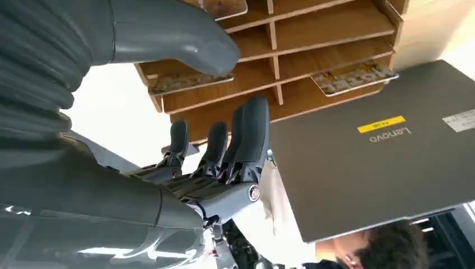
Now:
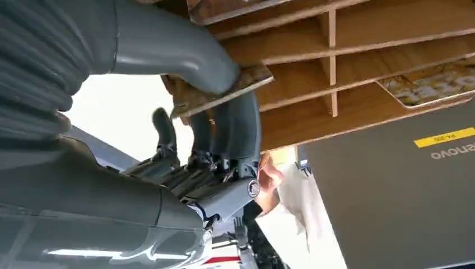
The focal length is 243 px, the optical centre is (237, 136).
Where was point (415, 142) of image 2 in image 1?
[358, 128]
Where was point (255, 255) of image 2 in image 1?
[230, 246]
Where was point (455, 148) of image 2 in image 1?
[387, 132]
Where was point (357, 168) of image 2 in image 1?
[311, 152]
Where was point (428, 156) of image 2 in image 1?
[367, 140]
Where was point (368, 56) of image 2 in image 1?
[304, 57]
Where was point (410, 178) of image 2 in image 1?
[353, 158]
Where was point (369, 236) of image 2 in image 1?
[319, 207]
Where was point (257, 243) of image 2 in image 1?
[232, 235]
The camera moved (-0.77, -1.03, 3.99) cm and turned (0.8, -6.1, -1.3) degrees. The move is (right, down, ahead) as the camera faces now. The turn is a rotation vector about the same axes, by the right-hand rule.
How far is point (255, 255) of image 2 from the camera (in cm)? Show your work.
In image 1: (230, 246)
Lens distortion: small
Corrected for the turn = (230, 246) rotated by (-0.8, 6.1, 1.3) degrees = (253, 250)
Shift in y = 250 - 255 = -5 px, too small to triangulate
Depth ≈ 189.5 cm
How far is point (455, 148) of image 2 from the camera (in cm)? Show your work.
In image 1: (387, 132)
Lens distortion: small
Corrected for the turn = (387, 132) rotated by (-0.8, 6.1, 1.3) degrees = (425, 139)
Shift in x = 425 - 455 = -30 px
Pixels from centre = 425 - 237 = 188 px
Depth = (focal length · move right - pixels from centre · move ahead) / shift = (243 · (-0.77) - 188 · 3.99) / (-30) = (-187.11 - 750.12) / (-30) = -937.23 / (-30) = 31.2 cm
